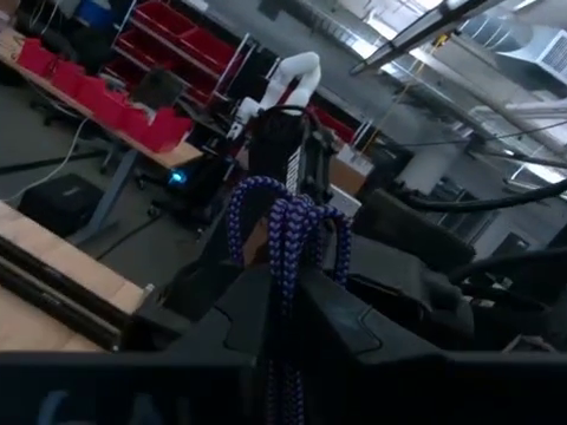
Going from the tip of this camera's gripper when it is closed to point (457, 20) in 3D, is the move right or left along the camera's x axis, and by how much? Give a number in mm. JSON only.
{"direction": "right", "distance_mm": 1026}

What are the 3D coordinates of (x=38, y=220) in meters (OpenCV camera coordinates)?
(-1.338, 0.042, 1.966)

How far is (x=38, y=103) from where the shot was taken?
3782 millimetres

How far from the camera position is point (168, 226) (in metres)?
3.063

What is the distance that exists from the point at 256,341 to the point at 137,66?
425.1 centimetres

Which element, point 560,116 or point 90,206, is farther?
point 560,116

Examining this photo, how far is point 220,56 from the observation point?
3.846 metres

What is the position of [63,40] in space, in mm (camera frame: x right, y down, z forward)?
(-2091, -1634, 3444)

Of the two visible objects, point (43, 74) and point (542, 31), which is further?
point (542, 31)

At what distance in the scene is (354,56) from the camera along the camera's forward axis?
13.766 feet

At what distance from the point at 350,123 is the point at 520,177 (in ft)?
6.472

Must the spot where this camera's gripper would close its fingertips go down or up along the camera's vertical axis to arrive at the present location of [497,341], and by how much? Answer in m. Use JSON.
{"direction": "down", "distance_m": 0.151}

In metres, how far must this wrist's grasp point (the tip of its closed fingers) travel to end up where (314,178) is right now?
0.297

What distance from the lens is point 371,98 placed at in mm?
4282

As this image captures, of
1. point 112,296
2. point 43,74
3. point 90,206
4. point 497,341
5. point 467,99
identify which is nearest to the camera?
point 497,341

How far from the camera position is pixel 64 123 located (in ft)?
12.091

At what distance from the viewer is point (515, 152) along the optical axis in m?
4.302

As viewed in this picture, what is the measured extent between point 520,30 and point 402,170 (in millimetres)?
1746

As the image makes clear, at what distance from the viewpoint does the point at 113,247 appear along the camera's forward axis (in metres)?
2.320

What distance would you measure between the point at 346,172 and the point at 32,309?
202.3cm

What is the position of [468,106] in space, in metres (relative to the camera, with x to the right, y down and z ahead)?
(1.963, -1.130, 4.267)

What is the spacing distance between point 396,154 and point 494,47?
57.76 inches

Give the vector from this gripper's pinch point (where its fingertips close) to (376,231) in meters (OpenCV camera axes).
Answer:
(0.054, -0.009, 0.121)

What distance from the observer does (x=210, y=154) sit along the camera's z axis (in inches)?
125.61

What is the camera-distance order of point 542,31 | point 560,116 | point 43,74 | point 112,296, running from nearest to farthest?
point 112,296, point 43,74, point 542,31, point 560,116

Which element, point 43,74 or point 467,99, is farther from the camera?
point 467,99

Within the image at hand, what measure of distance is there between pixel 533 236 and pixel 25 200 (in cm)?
484.0
